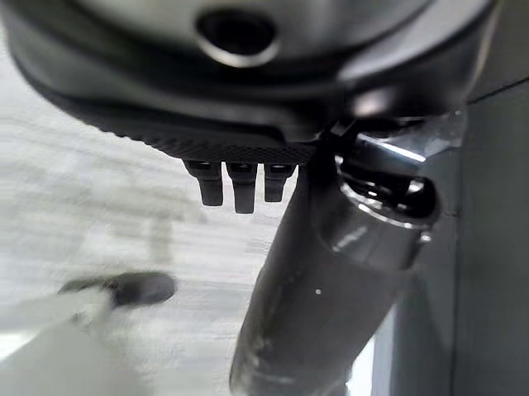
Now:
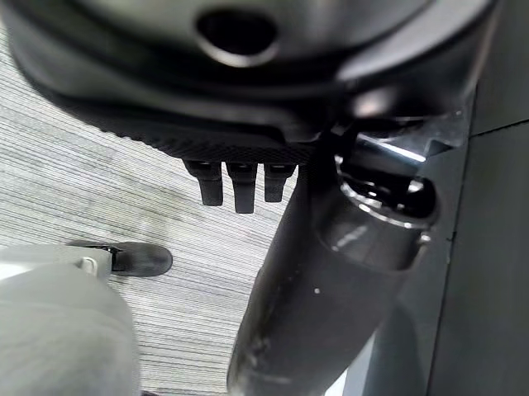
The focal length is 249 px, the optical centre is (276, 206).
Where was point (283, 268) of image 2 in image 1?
on the gripper
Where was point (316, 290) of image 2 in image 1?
on the gripper
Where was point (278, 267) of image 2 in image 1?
on the gripper
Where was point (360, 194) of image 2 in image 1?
on the gripper
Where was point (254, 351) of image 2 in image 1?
on the gripper
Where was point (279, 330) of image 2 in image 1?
on the gripper
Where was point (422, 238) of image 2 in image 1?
on the gripper
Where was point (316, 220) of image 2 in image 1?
on the gripper
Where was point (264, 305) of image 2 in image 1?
on the gripper
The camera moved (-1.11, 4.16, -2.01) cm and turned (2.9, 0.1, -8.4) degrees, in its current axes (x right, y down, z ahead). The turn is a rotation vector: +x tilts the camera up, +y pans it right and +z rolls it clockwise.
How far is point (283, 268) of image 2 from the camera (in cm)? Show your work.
Match in image 1: it moves with the camera, so can't triangulate
Depth ≈ 7.6 cm
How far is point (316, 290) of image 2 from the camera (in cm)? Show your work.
Match in image 1: it moves with the camera, so can't triangulate
Depth ≈ 6.9 cm
